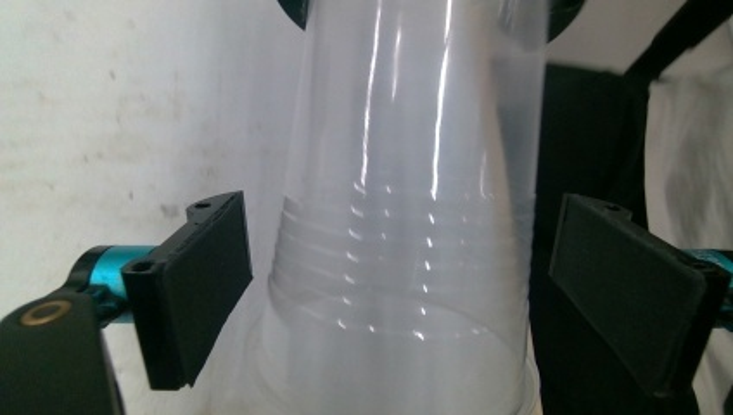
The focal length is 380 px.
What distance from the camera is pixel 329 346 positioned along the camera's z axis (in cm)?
15.7

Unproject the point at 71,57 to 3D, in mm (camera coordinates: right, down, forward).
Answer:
(-157, -80, 198)

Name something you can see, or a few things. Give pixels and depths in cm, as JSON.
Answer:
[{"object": "cup", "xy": [407, 217], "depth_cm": 16.3}]

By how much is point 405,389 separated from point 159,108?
18.3 centimetres

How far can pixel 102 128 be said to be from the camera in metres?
0.19

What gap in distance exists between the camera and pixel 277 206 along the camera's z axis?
0.612 feet

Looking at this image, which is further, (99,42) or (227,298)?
(99,42)

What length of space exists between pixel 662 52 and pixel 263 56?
340 mm

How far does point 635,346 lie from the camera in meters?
0.08

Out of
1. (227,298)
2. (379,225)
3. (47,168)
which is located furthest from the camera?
(47,168)

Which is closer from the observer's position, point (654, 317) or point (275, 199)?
point (654, 317)

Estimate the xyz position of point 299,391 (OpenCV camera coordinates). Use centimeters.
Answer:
(-2.8, 7.8, 15.9)

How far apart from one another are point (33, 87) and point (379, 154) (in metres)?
0.18

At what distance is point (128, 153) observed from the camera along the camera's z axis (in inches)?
7.40

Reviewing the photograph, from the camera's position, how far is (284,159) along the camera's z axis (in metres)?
0.19

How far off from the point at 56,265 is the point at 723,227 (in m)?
0.43

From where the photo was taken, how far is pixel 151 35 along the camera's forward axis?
20.5cm

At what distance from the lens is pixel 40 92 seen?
19.3 centimetres
